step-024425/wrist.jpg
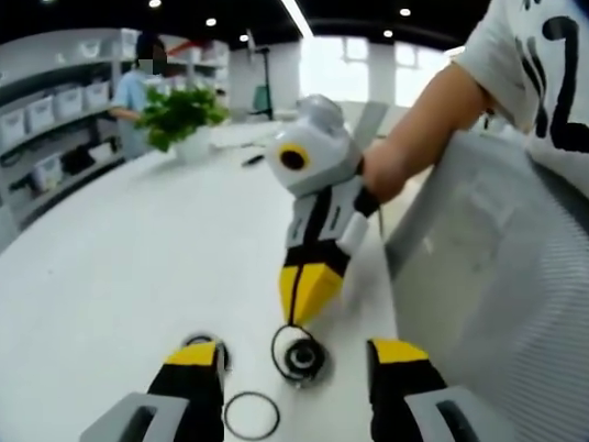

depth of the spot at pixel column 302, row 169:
0.21 m
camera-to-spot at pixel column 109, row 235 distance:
0.37 m
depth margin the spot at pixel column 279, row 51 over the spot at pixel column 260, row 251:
3.75 m
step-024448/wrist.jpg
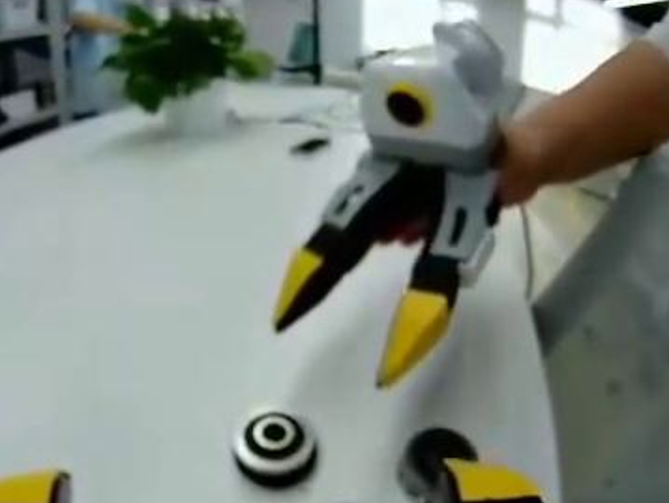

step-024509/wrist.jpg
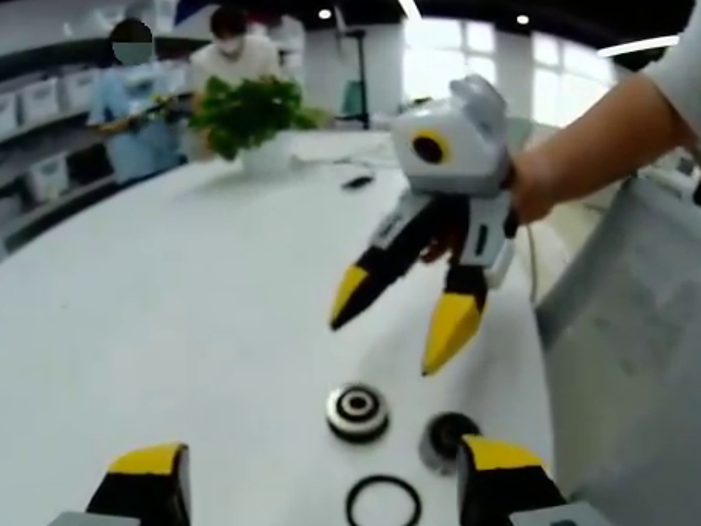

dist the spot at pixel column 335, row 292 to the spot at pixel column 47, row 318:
0.41 m
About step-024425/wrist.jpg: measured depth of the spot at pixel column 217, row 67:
3.40 m
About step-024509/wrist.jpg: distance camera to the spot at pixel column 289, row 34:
3.56 m
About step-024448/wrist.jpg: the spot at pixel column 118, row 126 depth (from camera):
0.96 m
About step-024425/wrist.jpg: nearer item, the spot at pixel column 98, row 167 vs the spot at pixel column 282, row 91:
the spot at pixel column 98, row 167
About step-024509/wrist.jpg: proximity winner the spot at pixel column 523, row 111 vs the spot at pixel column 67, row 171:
the spot at pixel column 67, row 171
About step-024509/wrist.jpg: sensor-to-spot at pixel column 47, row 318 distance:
0.30 m
